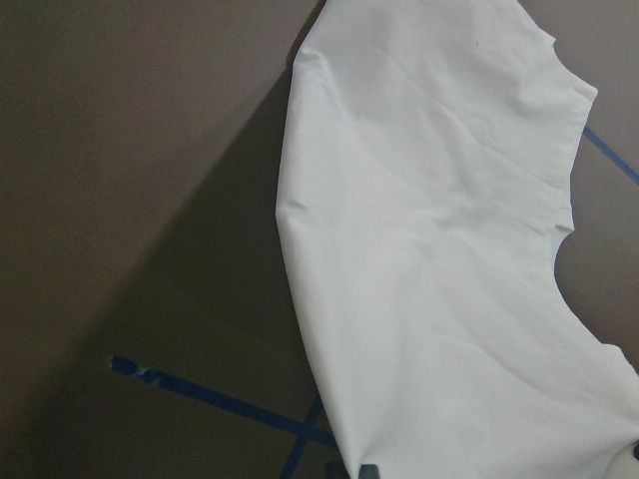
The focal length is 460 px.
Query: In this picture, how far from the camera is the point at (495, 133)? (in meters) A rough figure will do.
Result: About 0.44 meters.
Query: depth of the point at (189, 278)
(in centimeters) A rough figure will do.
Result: Roughly 33 centimeters from the viewpoint.
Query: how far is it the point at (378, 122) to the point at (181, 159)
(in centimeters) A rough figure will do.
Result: Approximately 16 centimeters.
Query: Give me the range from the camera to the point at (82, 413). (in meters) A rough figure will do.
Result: Somewhere near 0.31 meters.
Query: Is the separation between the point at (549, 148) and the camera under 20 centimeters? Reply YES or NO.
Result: NO
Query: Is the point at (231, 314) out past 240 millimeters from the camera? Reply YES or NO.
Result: YES
